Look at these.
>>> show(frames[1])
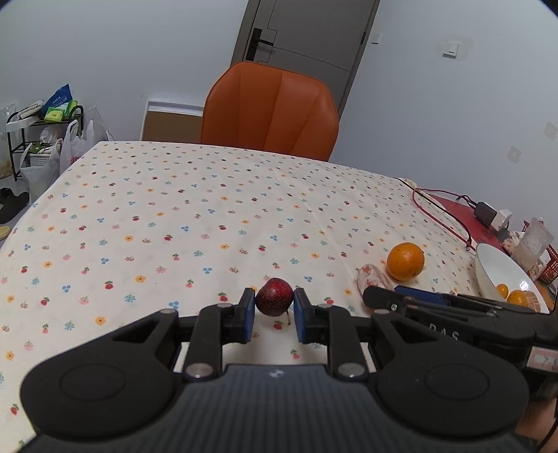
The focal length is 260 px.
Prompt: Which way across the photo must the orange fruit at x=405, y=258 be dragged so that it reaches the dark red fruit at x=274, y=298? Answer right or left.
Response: Left

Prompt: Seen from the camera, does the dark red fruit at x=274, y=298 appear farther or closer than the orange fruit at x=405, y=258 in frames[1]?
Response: Closer

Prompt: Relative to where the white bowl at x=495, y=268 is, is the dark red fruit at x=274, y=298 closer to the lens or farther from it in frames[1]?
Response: Closer

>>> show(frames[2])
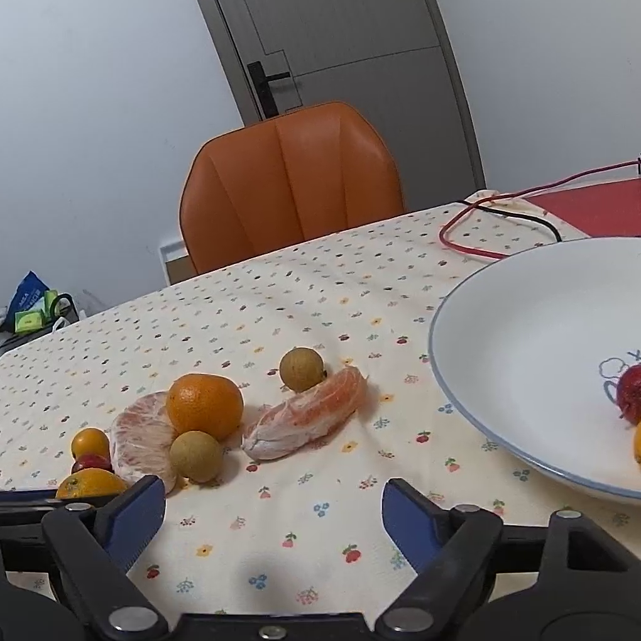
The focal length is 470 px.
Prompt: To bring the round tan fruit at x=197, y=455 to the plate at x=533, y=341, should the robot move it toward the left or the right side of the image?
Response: Right

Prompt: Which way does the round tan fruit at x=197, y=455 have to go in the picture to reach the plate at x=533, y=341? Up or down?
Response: Up

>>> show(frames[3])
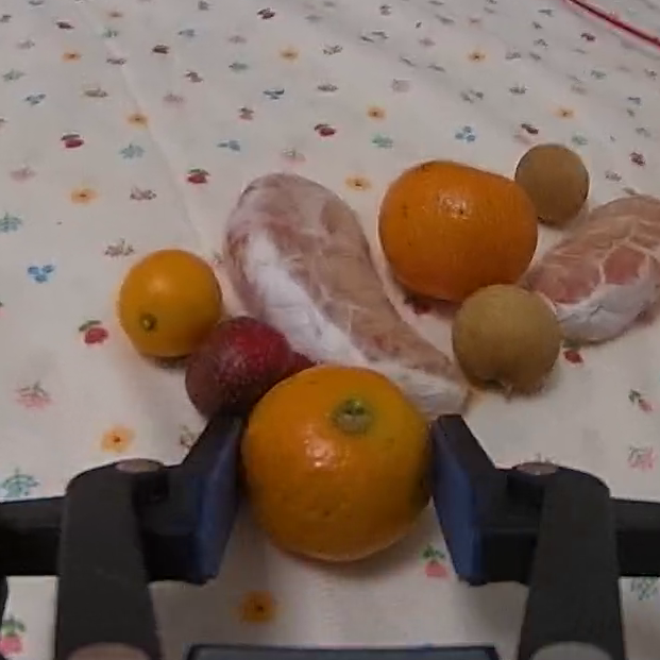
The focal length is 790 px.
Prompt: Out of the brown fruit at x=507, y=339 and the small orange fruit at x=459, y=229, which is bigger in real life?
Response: The small orange fruit

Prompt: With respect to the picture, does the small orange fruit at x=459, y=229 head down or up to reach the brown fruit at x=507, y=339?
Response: Down

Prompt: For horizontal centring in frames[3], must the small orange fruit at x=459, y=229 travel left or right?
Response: Left

